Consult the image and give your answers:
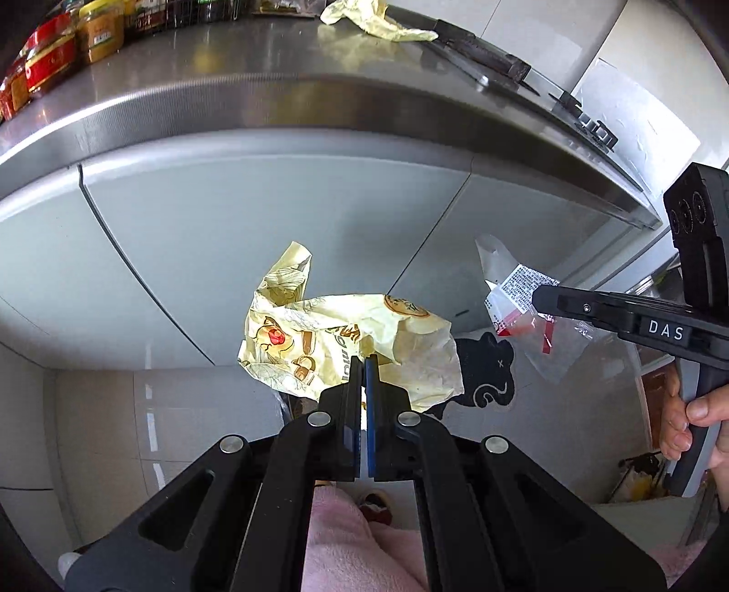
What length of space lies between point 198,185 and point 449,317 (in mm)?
672

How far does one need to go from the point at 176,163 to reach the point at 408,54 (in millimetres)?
255

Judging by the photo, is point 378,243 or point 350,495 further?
point 350,495

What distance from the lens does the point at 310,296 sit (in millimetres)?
431

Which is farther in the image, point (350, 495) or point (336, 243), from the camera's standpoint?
point (350, 495)

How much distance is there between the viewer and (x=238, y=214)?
236 mm

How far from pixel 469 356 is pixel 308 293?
2.612ft

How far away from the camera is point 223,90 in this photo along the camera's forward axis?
0.112 m

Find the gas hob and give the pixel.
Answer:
(479, 45)

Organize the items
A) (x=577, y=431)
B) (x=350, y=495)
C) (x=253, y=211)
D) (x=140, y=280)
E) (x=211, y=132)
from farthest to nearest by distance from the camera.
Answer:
(x=577, y=431) → (x=350, y=495) → (x=140, y=280) → (x=253, y=211) → (x=211, y=132)

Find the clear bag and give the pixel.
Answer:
(519,292)

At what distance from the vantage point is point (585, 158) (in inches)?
9.47

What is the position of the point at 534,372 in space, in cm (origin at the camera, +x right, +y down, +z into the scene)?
(76.1, 35.5, 105.7)

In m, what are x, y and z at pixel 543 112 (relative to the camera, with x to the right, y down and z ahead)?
(0.241, -0.245, 0.262)

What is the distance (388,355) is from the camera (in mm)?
130

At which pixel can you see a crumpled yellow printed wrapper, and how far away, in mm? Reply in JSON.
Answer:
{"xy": [327, 336], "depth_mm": 135}

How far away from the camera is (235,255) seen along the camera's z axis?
292 mm

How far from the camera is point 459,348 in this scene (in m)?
1.005

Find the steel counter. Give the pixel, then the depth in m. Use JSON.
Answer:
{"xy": [228, 87], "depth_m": 0.112}

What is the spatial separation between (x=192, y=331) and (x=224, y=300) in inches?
5.93

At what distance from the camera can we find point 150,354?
1.703 ft
